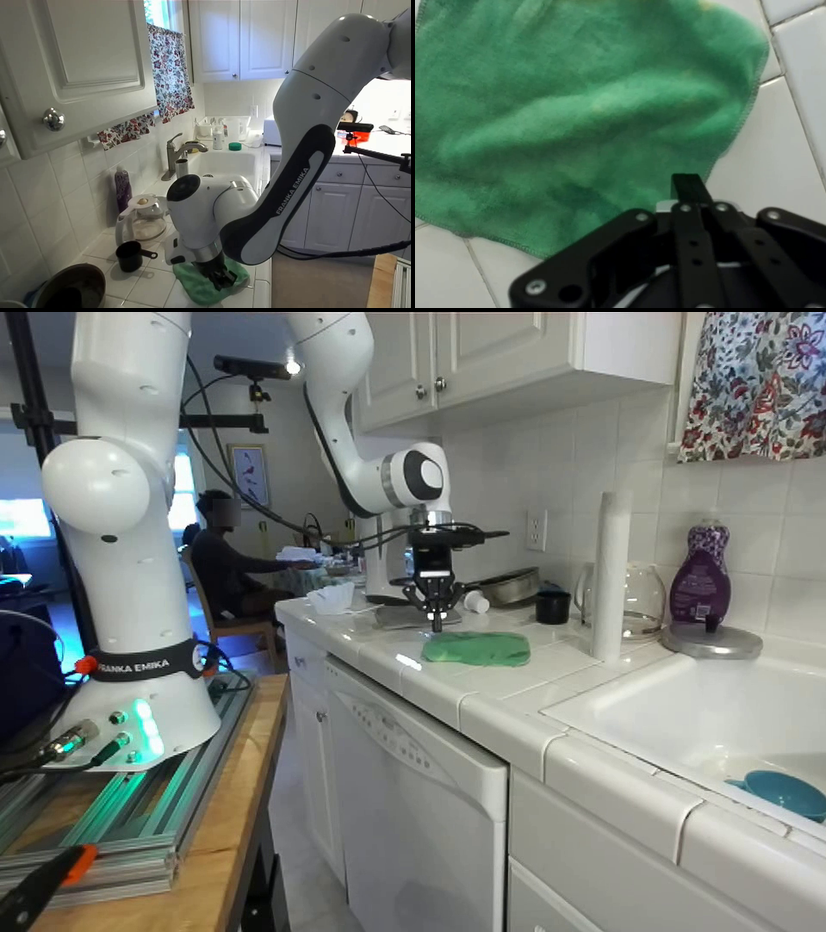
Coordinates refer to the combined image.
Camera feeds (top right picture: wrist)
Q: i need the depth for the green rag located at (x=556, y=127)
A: 7.6 in.
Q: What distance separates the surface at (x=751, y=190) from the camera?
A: 7.8 in.
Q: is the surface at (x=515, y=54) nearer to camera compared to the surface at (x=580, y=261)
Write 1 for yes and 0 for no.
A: 0
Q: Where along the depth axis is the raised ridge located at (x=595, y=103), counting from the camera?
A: 7.6 in.
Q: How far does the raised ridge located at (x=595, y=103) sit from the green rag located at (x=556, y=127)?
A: 1.1 in.
